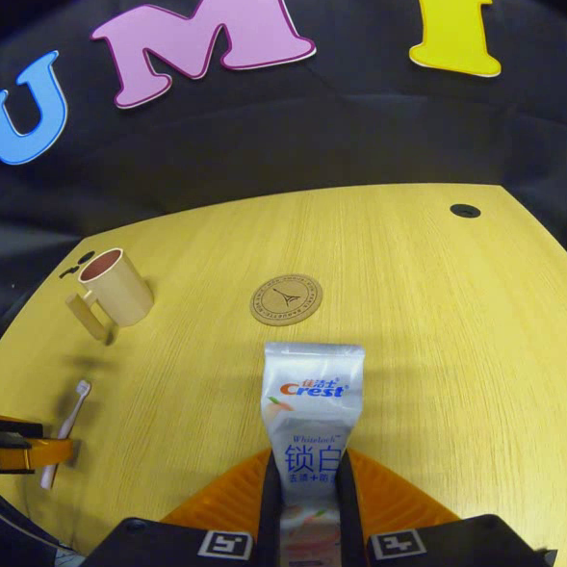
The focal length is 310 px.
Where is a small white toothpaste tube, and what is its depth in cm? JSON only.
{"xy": [315, 442], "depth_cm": 11.5}
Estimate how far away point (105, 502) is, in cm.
21.2
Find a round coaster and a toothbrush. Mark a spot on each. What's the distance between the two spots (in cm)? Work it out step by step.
Round coaster: at (285, 302), depth ≈ 38.3 cm
Toothbrush: at (84, 386), depth ≈ 32.2 cm
Offset in the image plane ≈ 29.1 cm
Depth offset = 38.3 − 32.2 = 6.1 cm
Straight-line distance = √(offset in the image plane² + depth offset²) = √(29.1² + 6.1²) = 29.7 cm
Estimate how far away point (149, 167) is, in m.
0.53
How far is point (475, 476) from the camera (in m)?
0.19
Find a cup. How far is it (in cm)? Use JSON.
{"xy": [109, 278], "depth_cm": 34.9}
